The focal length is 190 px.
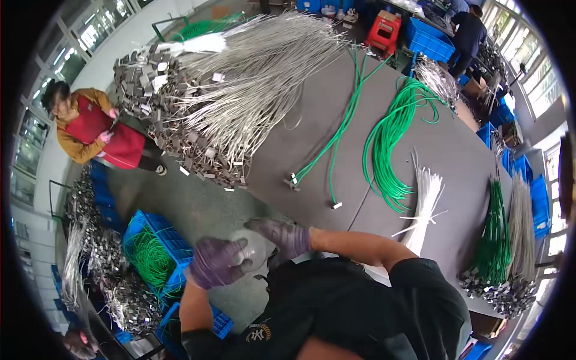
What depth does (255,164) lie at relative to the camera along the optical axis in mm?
729

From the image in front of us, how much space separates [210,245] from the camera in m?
0.277

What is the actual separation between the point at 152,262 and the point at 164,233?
265mm

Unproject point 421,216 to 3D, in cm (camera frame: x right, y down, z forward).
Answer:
(49.1, 14.8, 56.8)

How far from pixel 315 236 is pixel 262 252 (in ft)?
0.429

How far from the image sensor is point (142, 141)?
3.457 ft

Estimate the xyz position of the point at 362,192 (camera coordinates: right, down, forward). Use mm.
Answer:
(257, 54, 645)

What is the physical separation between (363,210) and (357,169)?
158mm

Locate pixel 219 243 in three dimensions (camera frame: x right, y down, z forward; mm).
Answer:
(-123, 111, 284)

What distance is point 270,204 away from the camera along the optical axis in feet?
2.356

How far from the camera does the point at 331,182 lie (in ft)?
2.129

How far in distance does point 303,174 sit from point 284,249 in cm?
30.2

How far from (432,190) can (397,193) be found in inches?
6.60

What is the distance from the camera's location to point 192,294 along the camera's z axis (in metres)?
0.263

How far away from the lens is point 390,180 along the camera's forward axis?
0.641 m

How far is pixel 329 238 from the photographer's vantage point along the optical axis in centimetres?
40.7

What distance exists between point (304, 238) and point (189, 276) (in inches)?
10.93

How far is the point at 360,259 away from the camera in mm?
370
